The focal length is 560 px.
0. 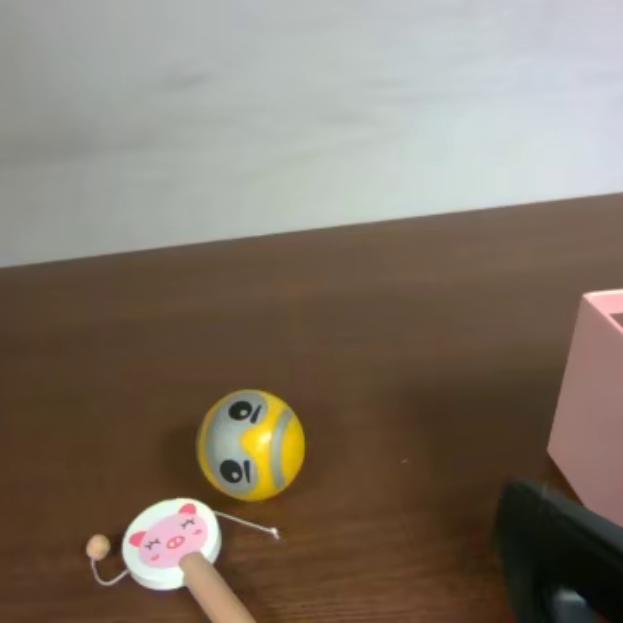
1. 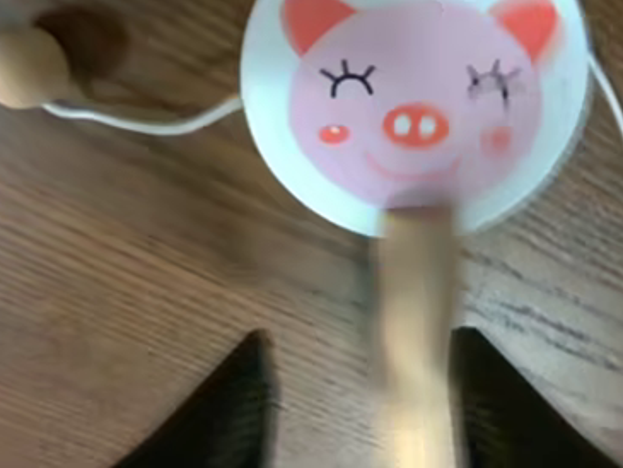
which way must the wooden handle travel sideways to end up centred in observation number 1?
left
